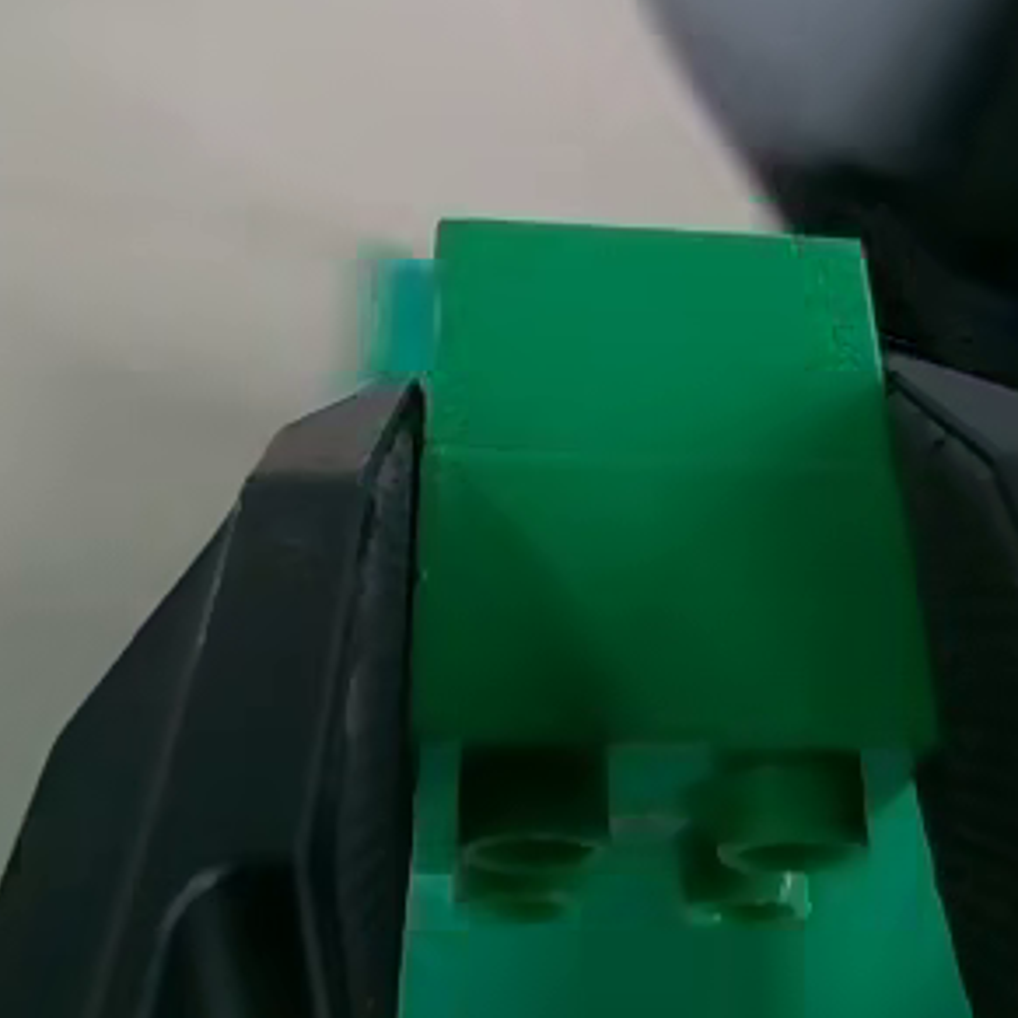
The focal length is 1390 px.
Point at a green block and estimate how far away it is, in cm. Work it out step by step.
Pixel: (662, 533)
Edge pixels: (424, 481), (892, 490)
Size in pixels = sqrt((892 - 424)^2 + (490 - 481)^2) = 468 px
True size ≈ 3.0 cm
Distance = focal length * true size / size in pixels = 1390 * 3.0 / 468 = 8.9 cm
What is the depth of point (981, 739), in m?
0.075
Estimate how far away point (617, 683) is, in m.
0.083
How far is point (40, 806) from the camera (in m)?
0.062
